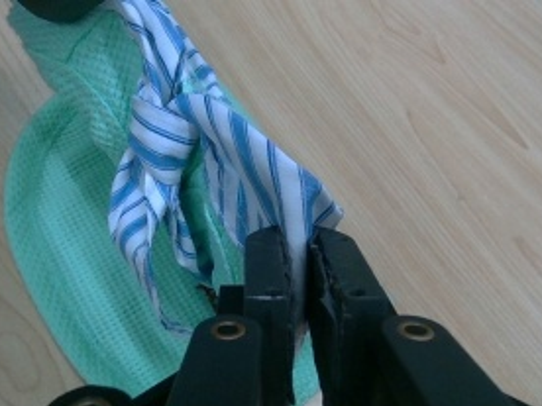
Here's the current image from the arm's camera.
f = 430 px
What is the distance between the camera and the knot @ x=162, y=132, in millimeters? It's about 97 millimeters away.
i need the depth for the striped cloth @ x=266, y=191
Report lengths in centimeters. Its depth is about 8.7 centimeters.
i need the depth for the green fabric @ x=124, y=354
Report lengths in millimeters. The camera is 165 millimeters from the green fabric @ x=124, y=354.
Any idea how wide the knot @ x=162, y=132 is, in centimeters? About 1.5 centimeters across.
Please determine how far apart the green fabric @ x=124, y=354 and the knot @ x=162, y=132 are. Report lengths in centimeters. 10.2 centimeters or so.
